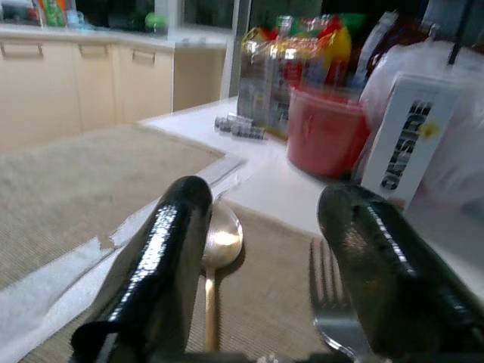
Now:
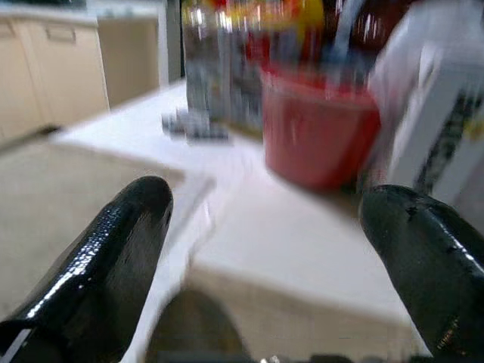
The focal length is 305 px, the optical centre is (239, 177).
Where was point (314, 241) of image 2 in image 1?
[308, 204]
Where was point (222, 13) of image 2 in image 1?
[271, 45]
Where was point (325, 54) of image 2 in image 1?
[349, 82]
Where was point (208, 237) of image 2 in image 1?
[233, 190]
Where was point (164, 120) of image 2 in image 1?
[217, 121]
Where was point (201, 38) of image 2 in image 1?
[252, 63]
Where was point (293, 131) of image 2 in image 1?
[307, 131]
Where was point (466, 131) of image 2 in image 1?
[421, 133]
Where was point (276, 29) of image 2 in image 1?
[308, 59]
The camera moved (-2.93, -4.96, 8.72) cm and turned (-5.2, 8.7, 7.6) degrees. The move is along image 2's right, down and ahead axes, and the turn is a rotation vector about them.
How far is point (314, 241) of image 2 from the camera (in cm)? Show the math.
Same point in image 1: (308, 204)
Lens distortion: small
Corrected for the turn = (308, 204) rotated by (5.2, -8.7, -7.6) degrees = (262, 170)
Disparity in y = 170 - 241 = -71 px
Pixels from centre = 170 - 177 = -7 px
Depth = (focal length * move down - pixels from centre * move ahead) / disparity = (305 * (-4.96) - (-7) * 8.72) / (-71) = (-1512.8 - (-61.04)) / (-71) = -1451.76 / (-71) = 20.4 cm
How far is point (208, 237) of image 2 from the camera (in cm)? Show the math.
Same point in image 1: (233, 190)
Lens distortion: small
Corrected for the turn = (233, 190) rotated by (5.2, -8.7, -7.6) degrees = (186, 166)
Disparity in y = 166 - 237 = -71 px
Pixels from centre = 166 - 177 = -11 px
Depth = (focal length * move down - pixels from centre * move ahead) / disparity = (305 * (-4.96) - (-11) * 8.72) / (-71) = (-1512.8 - (-95.92)) / (-71) = -1416.88 / (-71) = 20.0 cm
